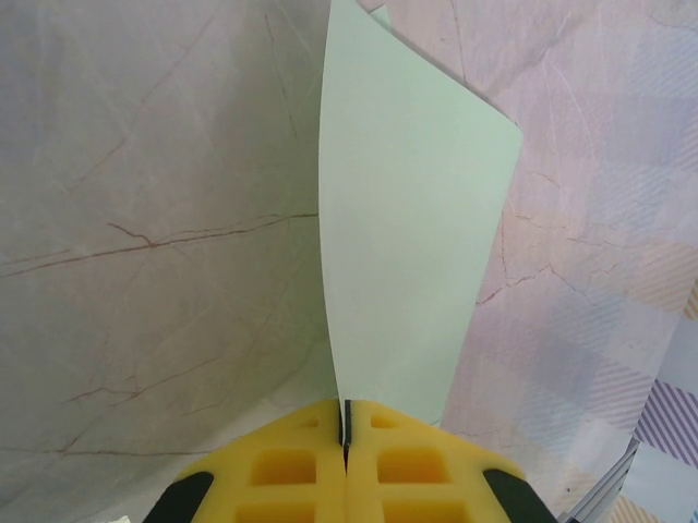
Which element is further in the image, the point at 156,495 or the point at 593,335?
the point at 593,335

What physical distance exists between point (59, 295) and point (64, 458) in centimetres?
3.1

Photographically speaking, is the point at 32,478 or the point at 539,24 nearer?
the point at 32,478

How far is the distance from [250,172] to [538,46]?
106 mm

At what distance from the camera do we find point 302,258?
9.7 centimetres

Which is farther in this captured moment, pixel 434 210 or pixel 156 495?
pixel 434 210

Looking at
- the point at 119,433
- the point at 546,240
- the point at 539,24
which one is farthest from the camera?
the point at 546,240

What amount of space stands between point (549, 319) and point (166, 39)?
202 millimetres

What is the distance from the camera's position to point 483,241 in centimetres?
14.6

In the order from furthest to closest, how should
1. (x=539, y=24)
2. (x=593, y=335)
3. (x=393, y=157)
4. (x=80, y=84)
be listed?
(x=593, y=335) → (x=539, y=24) → (x=393, y=157) → (x=80, y=84)

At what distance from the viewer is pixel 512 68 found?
0.126m

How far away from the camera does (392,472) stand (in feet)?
0.229

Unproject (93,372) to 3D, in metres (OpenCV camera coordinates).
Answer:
(-0.043, 0.019, 0.074)

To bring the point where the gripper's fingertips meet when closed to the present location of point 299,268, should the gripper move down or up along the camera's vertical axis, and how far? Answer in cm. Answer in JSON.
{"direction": "up", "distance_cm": 3.4}

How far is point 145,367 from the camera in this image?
80 mm

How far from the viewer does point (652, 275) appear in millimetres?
326

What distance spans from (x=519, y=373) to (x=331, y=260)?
0.146 m

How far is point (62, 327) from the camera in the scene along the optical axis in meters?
0.069

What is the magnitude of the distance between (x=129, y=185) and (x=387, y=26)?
63 mm

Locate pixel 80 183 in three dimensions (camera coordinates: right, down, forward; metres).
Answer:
(-0.040, -0.012, 0.064)

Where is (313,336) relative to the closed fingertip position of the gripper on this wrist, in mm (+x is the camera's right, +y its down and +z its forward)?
(-8, -17, 14)

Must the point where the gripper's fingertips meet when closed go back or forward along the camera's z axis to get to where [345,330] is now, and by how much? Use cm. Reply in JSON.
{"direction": "forward", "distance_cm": 2.0}

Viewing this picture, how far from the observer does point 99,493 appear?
0.268 feet

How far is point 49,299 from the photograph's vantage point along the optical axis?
0.066m

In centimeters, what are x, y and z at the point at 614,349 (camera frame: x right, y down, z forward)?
(20.4, 6.5, 31.9)

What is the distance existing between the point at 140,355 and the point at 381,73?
0.077 m

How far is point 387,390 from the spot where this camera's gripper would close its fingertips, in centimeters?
4.4
